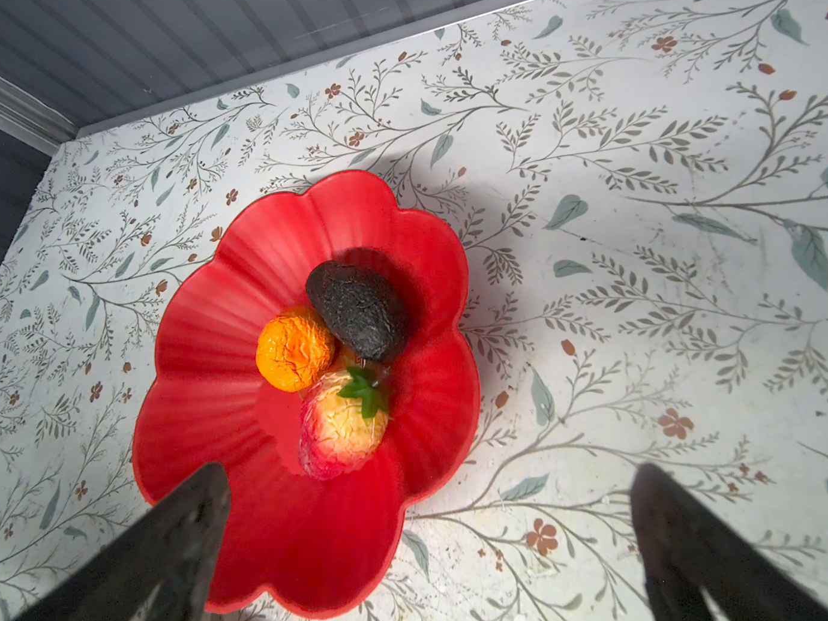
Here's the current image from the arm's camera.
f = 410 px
what's the real distance the strawberry at x=345, y=404 to the small orange round at x=297, y=344 Answer: 5.9 cm.
Estimate how far from the lens the red flower-shaped fruit bowl is. Answer: 23.6 cm.
What would you say the width of the dark avocado is? Answer: 4.6 cm.
I'm curious how wide the strawberry is. Answer: 5.1 cm.
The small orange round is how far from the camera? Answer: 27.0 cm.
